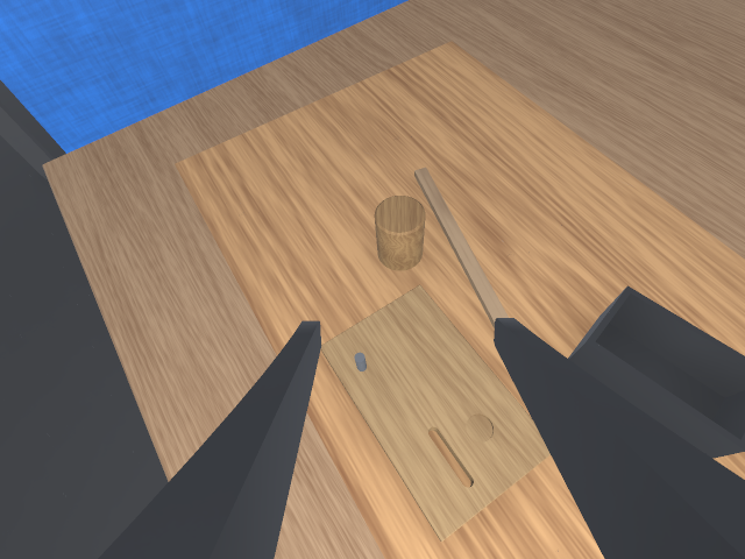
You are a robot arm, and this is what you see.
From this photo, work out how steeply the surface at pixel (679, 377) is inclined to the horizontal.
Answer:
1°
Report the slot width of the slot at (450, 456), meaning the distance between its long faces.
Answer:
0.7 cm
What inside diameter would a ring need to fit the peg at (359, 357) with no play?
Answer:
0.7 cm
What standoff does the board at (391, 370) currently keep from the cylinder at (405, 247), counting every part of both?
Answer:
2.1 cm
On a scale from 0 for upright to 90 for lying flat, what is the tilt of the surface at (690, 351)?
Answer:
0°
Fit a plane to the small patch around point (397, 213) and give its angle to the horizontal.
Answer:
0°
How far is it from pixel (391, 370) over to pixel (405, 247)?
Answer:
8.9 cm
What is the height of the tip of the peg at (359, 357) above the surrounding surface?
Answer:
1.8 cm
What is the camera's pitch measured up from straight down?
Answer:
31°
